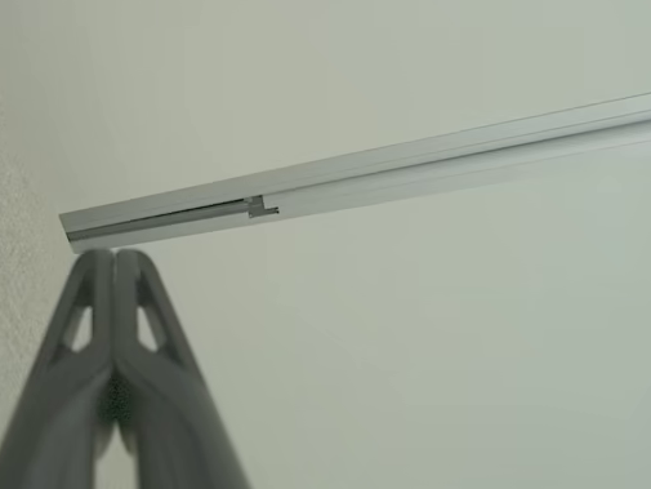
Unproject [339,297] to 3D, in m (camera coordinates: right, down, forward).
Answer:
(0.014, 0.066, 0.850)

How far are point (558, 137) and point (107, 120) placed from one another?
489 millimetres

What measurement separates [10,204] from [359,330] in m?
0.61

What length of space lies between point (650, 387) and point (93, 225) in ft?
2.44

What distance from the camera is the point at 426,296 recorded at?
0.86m

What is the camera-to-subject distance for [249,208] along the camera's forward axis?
783 mm

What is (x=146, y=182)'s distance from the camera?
0.73 meters

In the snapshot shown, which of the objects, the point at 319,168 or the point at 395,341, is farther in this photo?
the point at 395,341

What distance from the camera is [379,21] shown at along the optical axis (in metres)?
0.68

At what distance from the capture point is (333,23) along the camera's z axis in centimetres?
66.8

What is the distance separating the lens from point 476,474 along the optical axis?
103.0 centimetres

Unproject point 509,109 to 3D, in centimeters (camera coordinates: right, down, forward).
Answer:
(18.6, -14.5, 74.8)

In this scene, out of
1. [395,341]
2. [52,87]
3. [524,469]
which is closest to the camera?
[52,87]

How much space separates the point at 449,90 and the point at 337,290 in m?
0.28

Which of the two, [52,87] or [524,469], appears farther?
[524,469]

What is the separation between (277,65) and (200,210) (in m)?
0.20

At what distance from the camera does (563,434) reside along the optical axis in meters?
1.00

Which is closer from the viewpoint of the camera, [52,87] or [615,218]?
[52,87]

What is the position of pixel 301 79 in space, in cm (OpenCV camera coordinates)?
(-2.6, -17.7, 69.5)

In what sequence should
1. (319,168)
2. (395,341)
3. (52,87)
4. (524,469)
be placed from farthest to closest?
(524,469), (395,341), (319,168), (52,87)

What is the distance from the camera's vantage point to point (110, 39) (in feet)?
2.08

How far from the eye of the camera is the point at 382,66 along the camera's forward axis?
70.1 centimetres

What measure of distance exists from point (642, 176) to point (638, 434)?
1.263 ft
